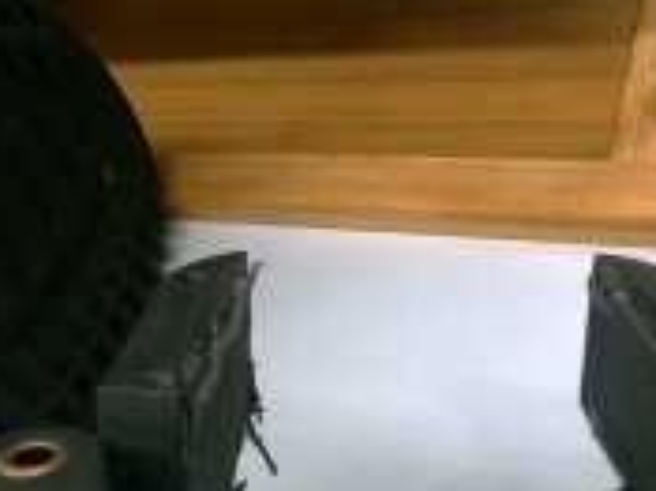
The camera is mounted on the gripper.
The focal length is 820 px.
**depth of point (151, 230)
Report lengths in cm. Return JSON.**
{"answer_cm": 22.2}

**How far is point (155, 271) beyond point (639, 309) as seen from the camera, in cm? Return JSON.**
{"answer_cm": 13.1}

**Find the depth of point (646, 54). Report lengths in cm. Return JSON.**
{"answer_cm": 22.7}

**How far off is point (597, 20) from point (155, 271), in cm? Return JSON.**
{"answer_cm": 15.5}

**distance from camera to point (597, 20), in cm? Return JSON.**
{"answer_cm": 25.3}

